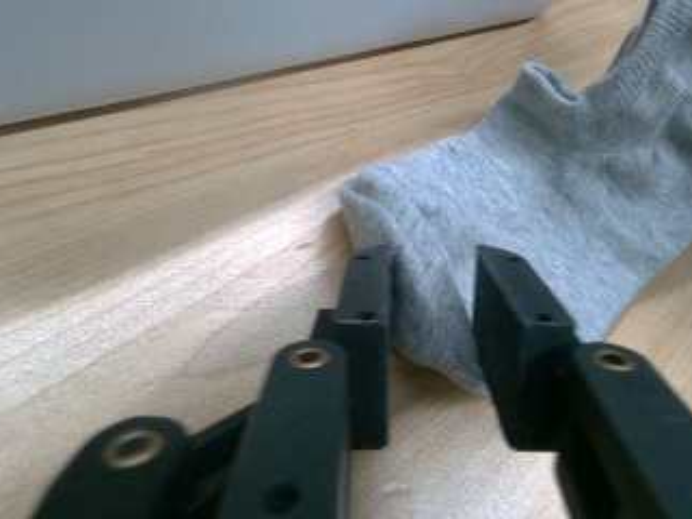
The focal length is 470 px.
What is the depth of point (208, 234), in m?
0.114
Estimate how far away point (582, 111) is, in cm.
14.3
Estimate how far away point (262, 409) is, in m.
0.059
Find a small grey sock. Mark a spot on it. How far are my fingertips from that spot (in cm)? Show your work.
Where the fingertips would meet: pixel (427, 291), depth ≈ 11.4 cm
Small grey sock: pixel (589, 178), depth ≈ 15.1 cm
Forward = object depth - fingertip depth = 15.1 - 11.4 = 3.7 cm
Right of the fingertips ≈ 5.6 cm
Down from the fingertips ≈ -3.4 cm
Total distance = sqrt(forward^2 + right^2 + down^2) = sqrt(3.7^2 + 5.6^2 + (-3.4)^2) = 7.5 cm
